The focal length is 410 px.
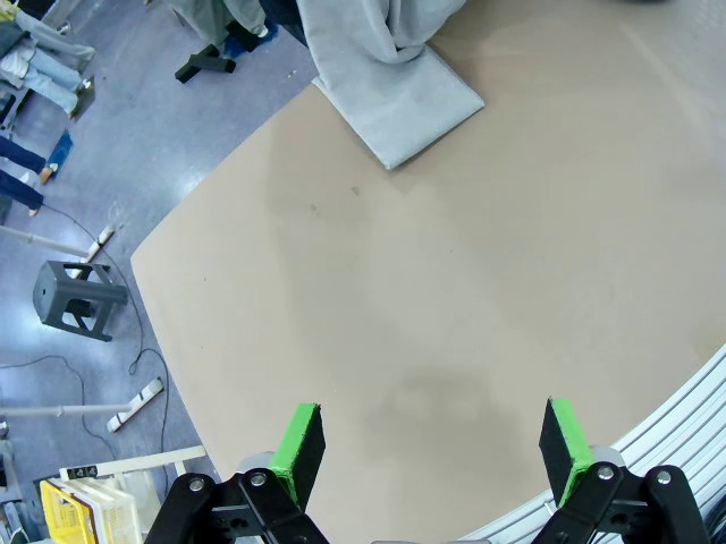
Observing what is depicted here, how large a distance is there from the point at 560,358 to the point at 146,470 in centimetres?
172.4

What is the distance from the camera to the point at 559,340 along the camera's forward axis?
14.93 inches

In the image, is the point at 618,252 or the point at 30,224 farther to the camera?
the point at 30,224

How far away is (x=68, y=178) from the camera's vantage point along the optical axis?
7.533 ft

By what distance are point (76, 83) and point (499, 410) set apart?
11.436 feet

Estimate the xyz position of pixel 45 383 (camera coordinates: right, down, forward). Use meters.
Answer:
(-2.129, 0.719, 2.109)

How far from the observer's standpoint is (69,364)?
78.87 inches

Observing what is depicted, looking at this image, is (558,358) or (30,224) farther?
(30,224)

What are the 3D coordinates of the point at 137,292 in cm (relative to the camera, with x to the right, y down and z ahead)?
(-111.6, 8.0, 183.4)

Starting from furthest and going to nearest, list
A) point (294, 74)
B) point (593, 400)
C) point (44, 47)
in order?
point (44, 47) → point (294, 74) → point (593, 400)

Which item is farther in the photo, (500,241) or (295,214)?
(295,214)

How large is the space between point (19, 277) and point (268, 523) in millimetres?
3586

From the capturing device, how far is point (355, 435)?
1.441 ft

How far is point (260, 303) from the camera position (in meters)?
0.511

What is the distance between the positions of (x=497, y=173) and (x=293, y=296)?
0.279 m

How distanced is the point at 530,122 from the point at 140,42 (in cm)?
297.1

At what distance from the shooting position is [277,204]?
0.524 m

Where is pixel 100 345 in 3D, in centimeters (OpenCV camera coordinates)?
(-142.8, 37.3, 190.1)

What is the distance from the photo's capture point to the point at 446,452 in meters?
0.401

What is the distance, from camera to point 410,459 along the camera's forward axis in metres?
0.413

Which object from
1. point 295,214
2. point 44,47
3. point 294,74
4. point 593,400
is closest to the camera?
point 593,400

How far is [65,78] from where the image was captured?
2.247m

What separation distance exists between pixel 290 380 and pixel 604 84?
524mm
